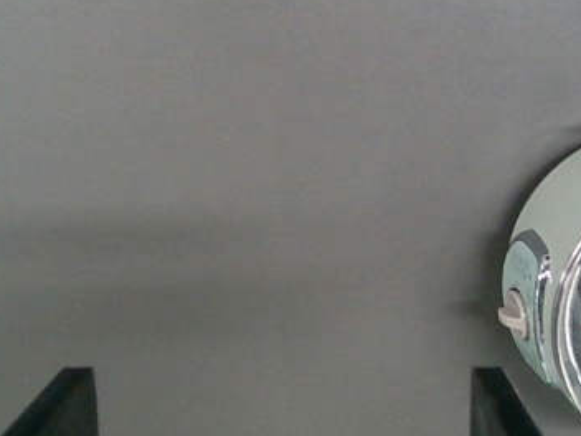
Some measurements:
- lens-to-spot at pixel column 438, row 357 distance: 61.4cm.
- the spot at pixel column 151, row 75 distance from lens: 55.5cm.
- d(the spot at pixel column 151, row 75, the spot at pixel column 307, row 274): 22.9cm.
- the spot at pixel column 42, row 418 z distance from camera: 13.2cm.
- est. distance the spot at pixel column 248, row 425 to the spot at pixel column 43, row 334: 21.5cm.
- the spot at pixel column 307, row 274 z-depth: 59.8cm.
- the spot at pixel column 43, row 334 depth value: 62.6cm.
